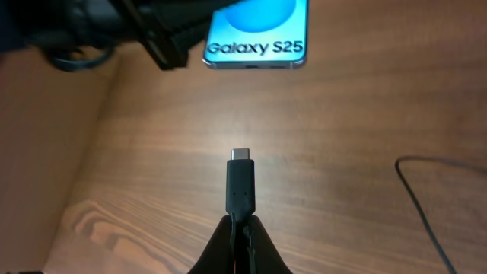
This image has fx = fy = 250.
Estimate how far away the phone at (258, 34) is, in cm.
17.4
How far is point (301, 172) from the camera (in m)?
0.43
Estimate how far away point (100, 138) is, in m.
0.85
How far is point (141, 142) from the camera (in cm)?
70.9
